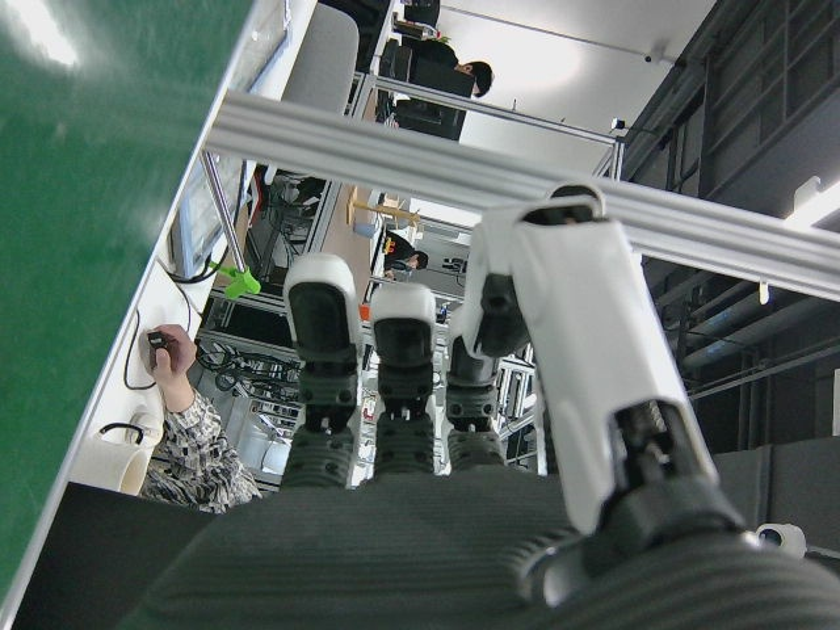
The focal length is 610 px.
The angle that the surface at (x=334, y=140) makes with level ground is 89°.
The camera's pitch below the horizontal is 1°.
